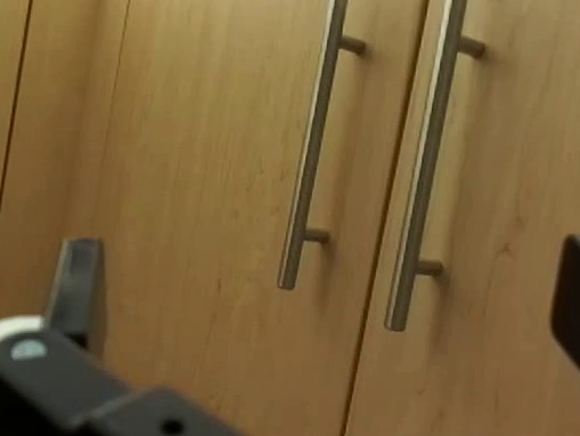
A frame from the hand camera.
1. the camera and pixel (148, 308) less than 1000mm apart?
Yes.
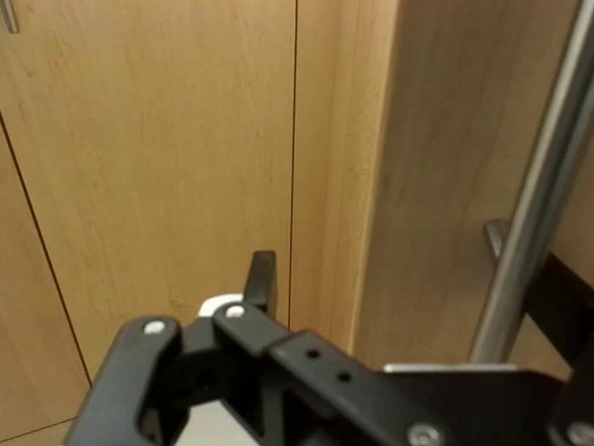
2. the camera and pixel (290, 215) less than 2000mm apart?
Yes.
